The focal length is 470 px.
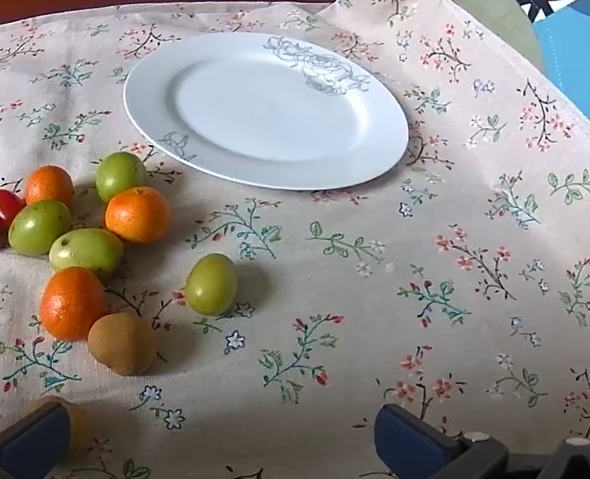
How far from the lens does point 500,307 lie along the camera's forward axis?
10.19 inches

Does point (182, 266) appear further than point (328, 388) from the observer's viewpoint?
Yes

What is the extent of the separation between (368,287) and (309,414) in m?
0.080

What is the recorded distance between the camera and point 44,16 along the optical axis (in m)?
0.378

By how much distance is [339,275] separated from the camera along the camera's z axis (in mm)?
250

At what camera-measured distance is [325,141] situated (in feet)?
1.059

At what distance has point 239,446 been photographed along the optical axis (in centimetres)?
17.7

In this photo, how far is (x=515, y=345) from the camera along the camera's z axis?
0.242m

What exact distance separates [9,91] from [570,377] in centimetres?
44.1

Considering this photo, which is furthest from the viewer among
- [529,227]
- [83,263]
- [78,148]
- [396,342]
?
[529,227]

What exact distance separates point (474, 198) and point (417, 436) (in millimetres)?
249

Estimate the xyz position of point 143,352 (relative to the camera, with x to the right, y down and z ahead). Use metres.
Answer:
(-0.061, 0.046, 0.181)

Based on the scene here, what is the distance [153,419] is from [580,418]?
0.747ft

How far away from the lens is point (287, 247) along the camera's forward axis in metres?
0.256

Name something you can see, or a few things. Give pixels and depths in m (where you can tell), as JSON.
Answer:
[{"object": "empty white plate", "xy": [266, 110], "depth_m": 0.336}, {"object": "brown fruit", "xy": [76, 419]}]

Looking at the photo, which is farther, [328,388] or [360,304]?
[360,304]

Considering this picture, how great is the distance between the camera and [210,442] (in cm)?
17.6

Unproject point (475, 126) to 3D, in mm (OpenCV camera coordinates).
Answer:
(150, -96, 363)
